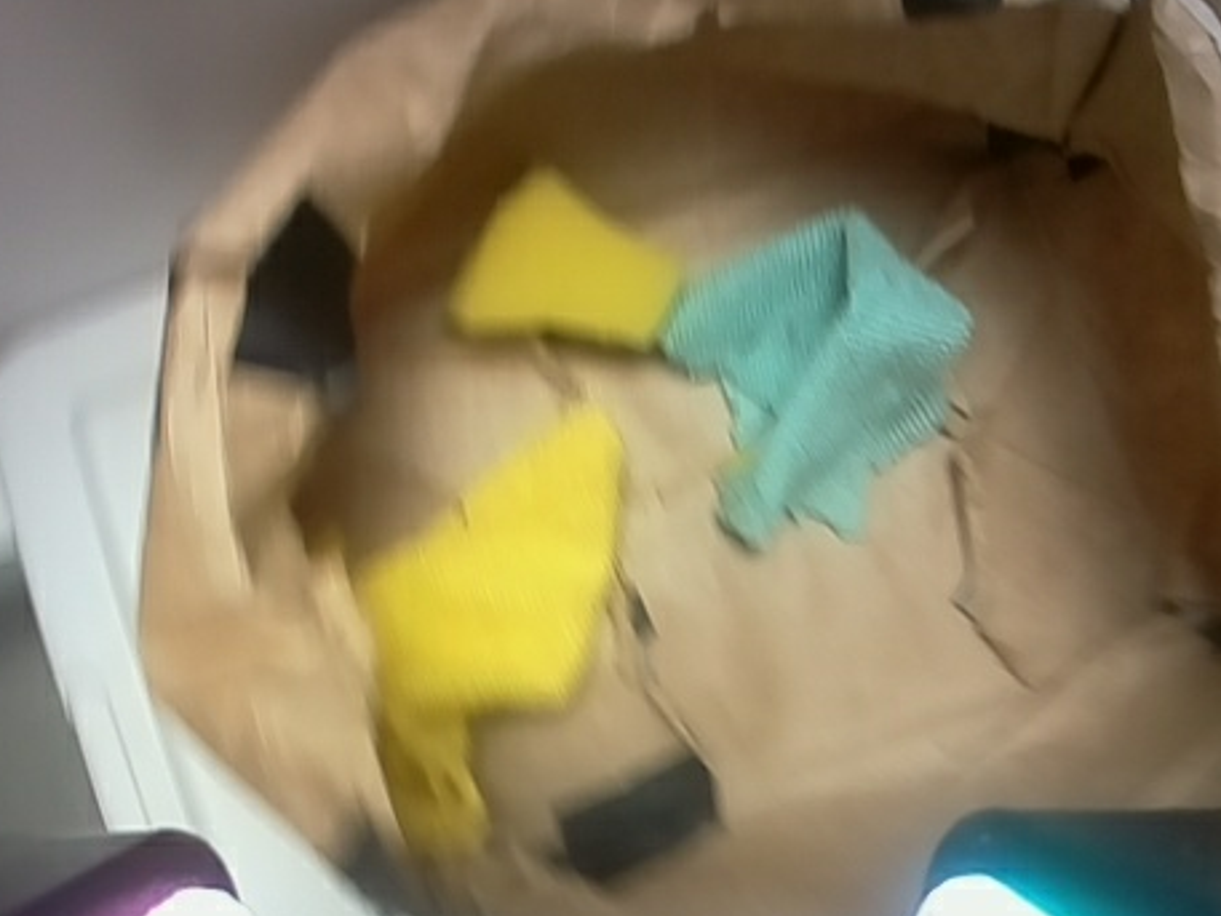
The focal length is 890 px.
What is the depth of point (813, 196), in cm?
24.3
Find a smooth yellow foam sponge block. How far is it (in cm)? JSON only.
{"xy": [551, 265], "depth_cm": 23.2}
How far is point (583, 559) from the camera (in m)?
0.240
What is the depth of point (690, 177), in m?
0.239
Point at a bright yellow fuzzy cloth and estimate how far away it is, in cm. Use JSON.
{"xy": [500, 583], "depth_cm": 24.0}
